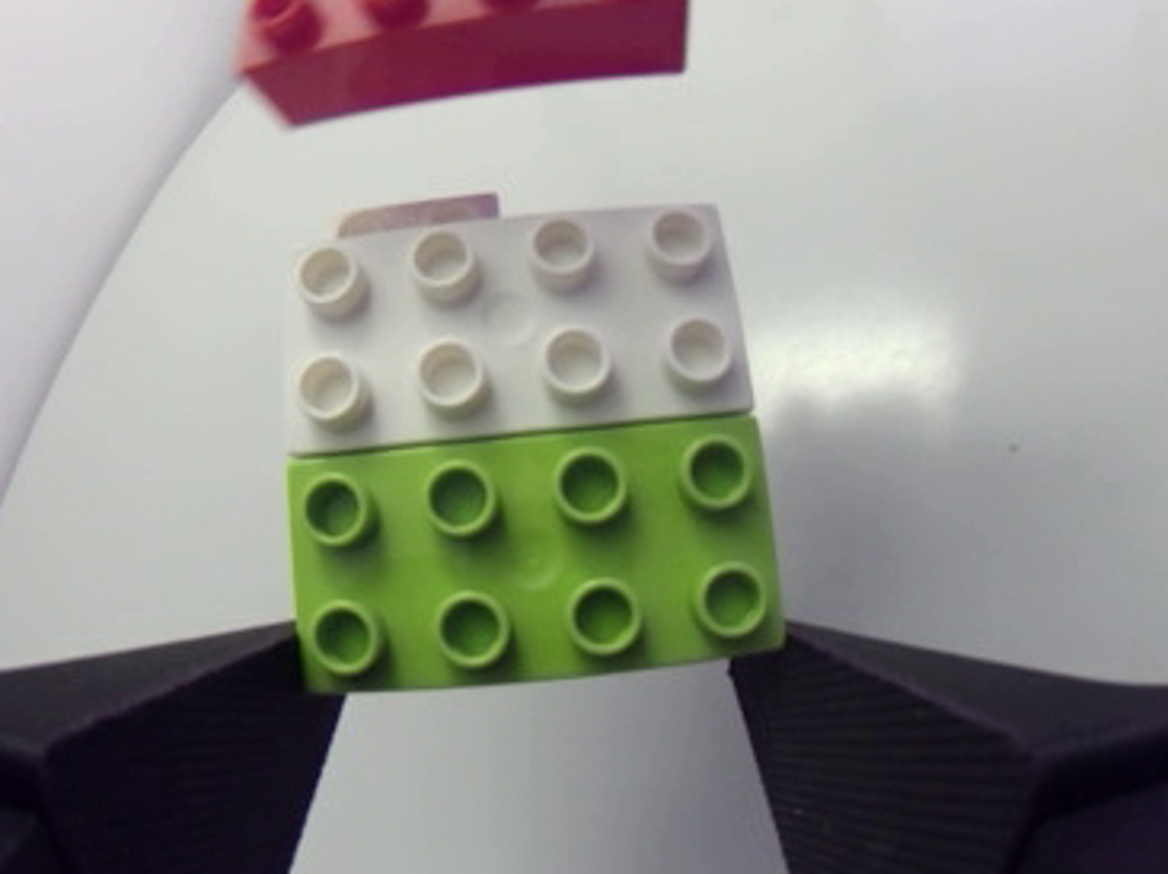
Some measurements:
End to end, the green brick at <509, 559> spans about sixty-six millimetres.
